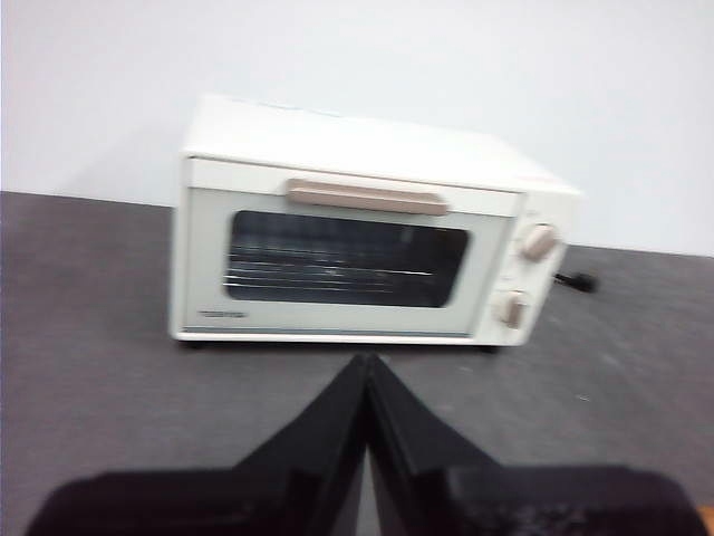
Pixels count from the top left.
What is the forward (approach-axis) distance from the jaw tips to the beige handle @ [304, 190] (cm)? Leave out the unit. 26.7
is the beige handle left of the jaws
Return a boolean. True
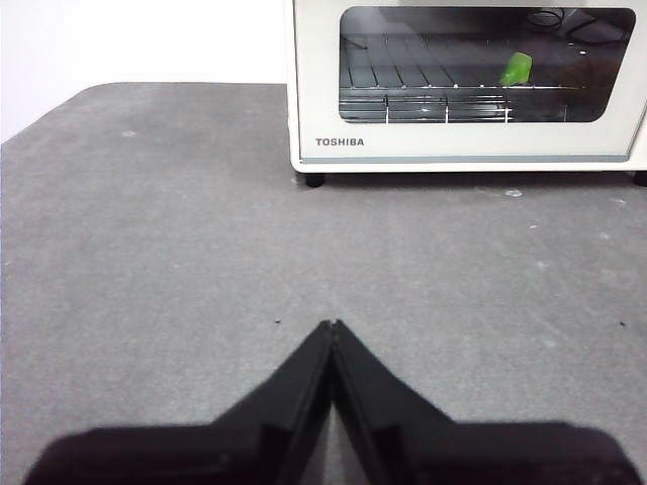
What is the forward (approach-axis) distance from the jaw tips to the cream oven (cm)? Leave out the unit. 28.6
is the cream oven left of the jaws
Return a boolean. False
